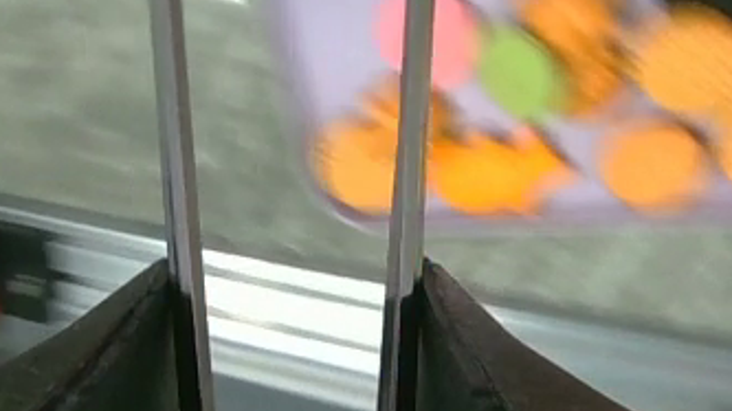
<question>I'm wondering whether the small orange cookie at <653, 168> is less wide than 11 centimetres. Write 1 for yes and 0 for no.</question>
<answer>1</answer>
